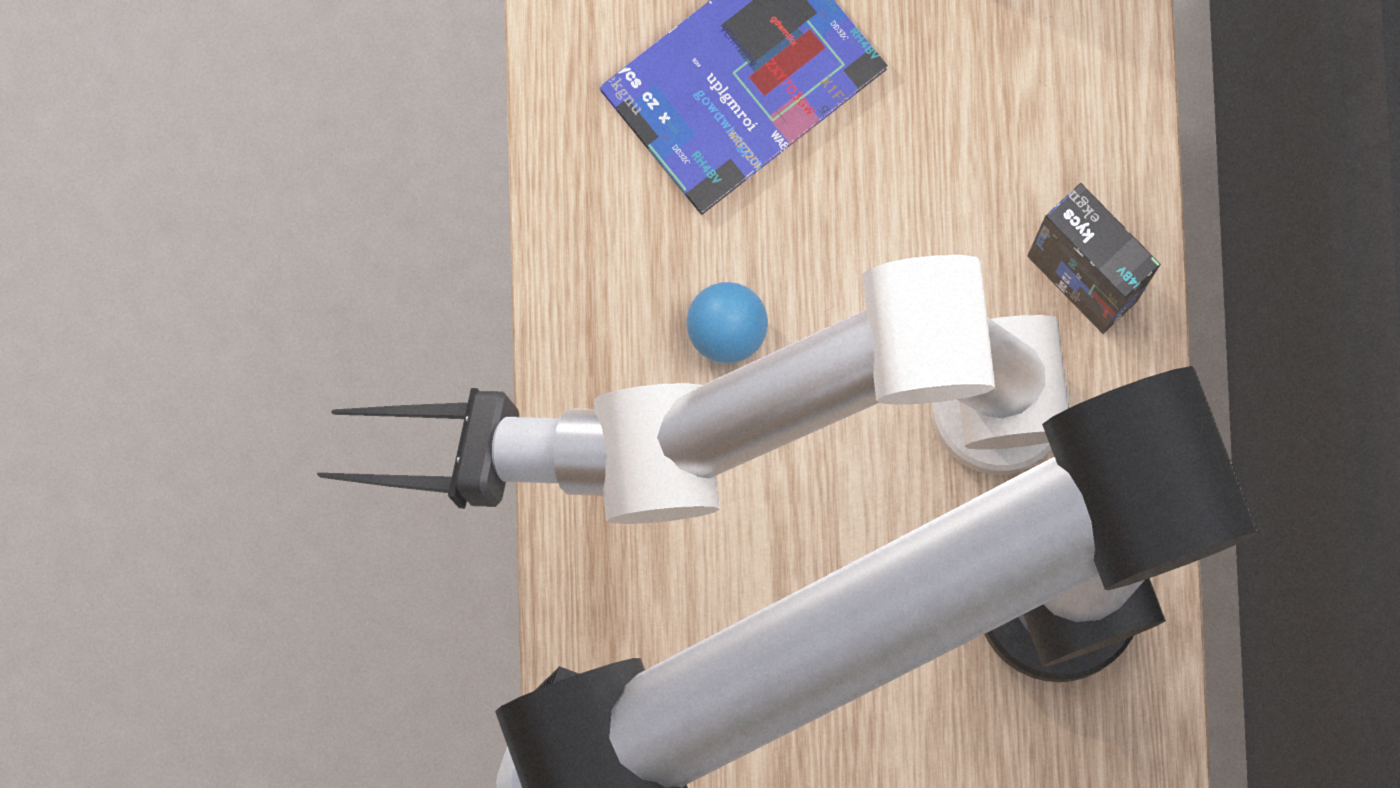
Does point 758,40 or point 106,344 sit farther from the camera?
point 106,344
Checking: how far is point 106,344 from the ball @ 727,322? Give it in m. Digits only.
1.08
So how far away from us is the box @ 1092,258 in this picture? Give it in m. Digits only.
3.25
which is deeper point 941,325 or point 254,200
point 254,200
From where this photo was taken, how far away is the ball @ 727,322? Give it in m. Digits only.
3.35
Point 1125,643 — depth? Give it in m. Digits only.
3.35
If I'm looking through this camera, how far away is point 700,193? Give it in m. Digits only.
3.42
